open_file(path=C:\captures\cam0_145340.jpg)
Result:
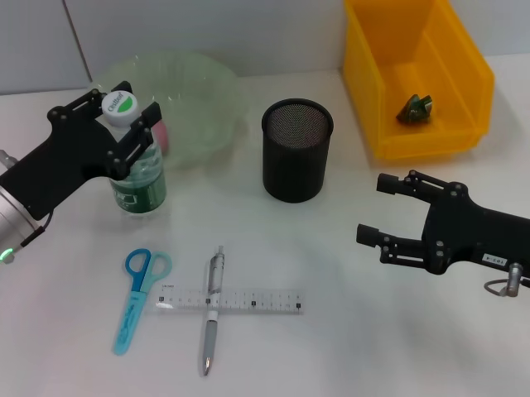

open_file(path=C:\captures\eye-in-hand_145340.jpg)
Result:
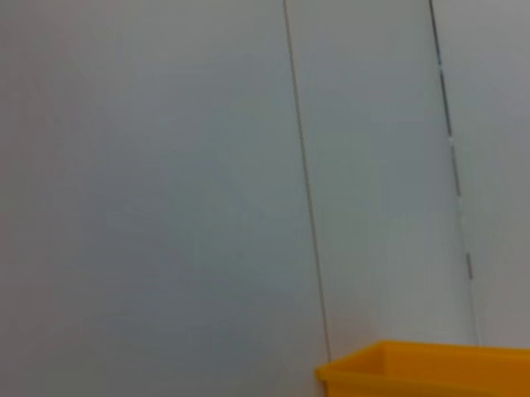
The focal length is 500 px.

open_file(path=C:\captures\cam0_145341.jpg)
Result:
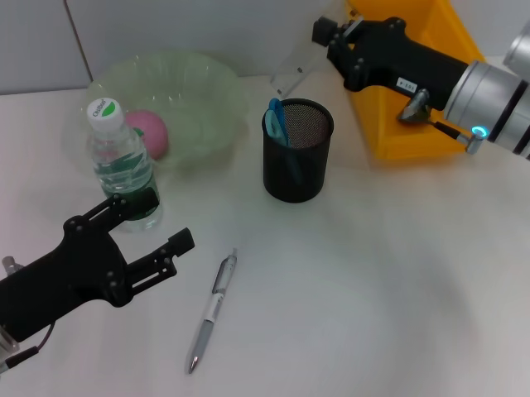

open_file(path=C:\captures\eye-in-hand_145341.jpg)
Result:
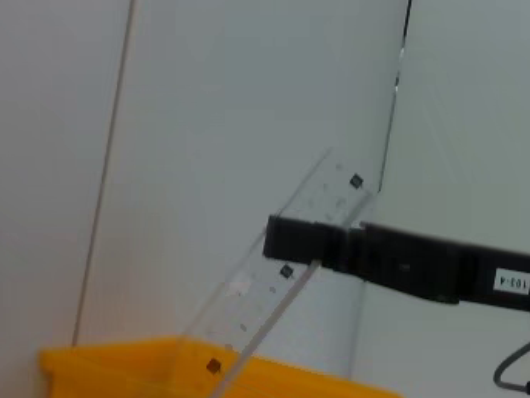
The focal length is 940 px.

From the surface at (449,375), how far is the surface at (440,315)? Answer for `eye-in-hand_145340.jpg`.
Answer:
0.203 m.
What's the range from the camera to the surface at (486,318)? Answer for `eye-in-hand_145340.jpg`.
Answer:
0.819 m.
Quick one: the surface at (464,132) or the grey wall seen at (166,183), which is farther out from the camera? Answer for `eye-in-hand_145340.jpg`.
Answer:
The surface at (464,132).
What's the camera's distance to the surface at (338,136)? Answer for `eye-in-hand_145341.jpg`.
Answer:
0.863 m.
